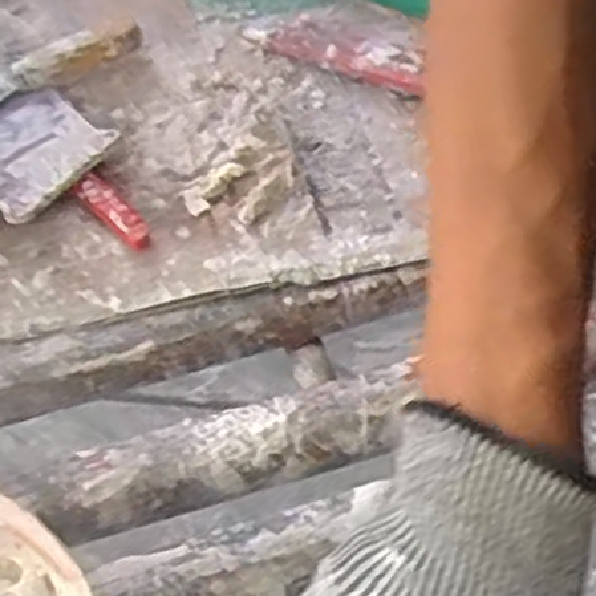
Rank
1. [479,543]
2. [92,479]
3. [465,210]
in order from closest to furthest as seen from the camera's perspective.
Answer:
[479,543] → [465,210] → [92,479]

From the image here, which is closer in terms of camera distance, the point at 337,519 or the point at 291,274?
the point at 337,519

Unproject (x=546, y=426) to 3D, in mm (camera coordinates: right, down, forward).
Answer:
(78, 40, 312)

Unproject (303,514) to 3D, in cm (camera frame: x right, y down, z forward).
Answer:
(0.2, 10.0, 45.6)

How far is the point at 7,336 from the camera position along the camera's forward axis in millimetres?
486

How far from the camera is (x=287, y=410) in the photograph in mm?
477

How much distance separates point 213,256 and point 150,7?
191 mm

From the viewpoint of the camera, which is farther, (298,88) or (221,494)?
(298,88)

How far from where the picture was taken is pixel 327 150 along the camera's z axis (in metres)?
0.557

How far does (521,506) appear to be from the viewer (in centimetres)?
30.1

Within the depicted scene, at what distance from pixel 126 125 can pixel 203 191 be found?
0.219ft

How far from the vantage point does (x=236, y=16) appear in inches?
24.31

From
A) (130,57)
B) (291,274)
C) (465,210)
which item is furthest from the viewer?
(130,57)

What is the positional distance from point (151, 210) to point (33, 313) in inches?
3.43

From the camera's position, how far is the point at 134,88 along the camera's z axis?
577 millimetres

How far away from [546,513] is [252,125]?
0.329m

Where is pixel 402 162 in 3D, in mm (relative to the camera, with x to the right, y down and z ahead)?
(59, -77, 555)

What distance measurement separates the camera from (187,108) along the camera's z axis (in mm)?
569

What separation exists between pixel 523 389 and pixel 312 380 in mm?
222

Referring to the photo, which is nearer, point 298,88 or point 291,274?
point 291,274

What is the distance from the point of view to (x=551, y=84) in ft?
1.091

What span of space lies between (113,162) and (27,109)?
0.059m

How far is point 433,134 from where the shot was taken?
35.5 cm
